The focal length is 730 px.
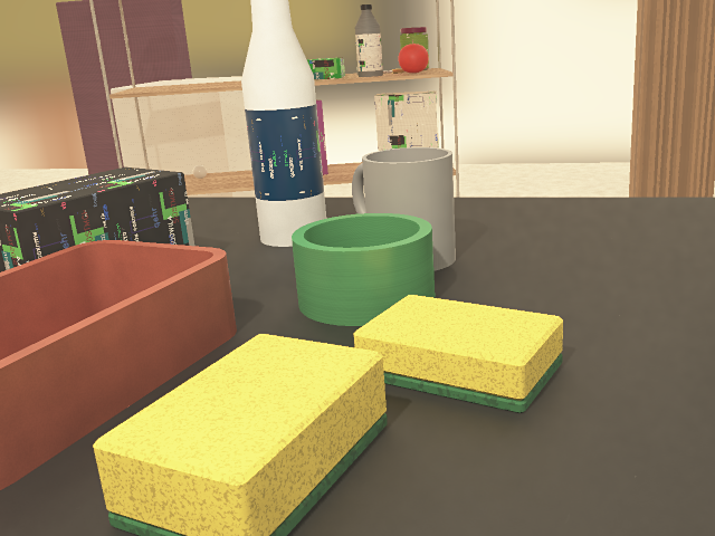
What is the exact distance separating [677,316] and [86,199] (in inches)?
15.08

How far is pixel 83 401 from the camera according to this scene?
344mm

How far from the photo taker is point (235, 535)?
0.24 m

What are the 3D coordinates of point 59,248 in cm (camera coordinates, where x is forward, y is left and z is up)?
(48.1, 19.2, 1.3)

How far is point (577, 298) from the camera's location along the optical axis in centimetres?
46.1

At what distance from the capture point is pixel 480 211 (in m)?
0.69

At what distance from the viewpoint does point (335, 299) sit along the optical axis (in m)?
0.44

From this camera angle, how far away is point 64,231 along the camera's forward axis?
1.581ft

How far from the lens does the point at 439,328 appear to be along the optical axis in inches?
14.39

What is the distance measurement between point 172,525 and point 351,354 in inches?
4.01

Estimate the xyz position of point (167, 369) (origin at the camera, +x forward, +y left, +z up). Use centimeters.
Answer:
(39.4, 10.1, -5.4)

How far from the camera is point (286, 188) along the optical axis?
608 mm

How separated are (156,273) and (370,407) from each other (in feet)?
0.70

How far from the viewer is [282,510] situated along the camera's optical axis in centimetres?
25.9

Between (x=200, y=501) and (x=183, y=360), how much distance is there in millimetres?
165

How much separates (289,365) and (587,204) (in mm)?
459

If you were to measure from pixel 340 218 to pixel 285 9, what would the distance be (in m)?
0.19

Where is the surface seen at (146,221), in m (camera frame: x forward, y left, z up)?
(0.531, 0.151, 0.033)
